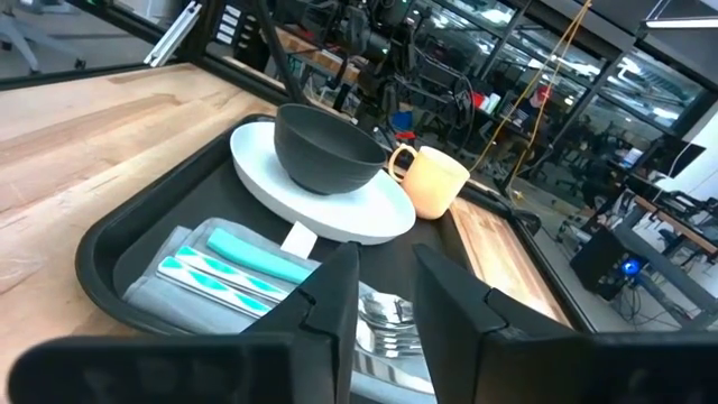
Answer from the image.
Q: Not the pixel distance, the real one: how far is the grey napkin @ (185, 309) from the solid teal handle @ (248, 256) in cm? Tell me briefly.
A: The Euclidean distance from the grey napkin @ (185, 309) to the solid teal handle @ (248, 256) measures 8.1 cm.
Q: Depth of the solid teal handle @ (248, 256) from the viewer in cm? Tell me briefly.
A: The solid teal handle @ (248, 256) has a depth from the camera of 31.0 cm.
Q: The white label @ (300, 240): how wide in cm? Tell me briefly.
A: From the image, the width of the white label @ (300, 240) is estimated at 2.6 cm.
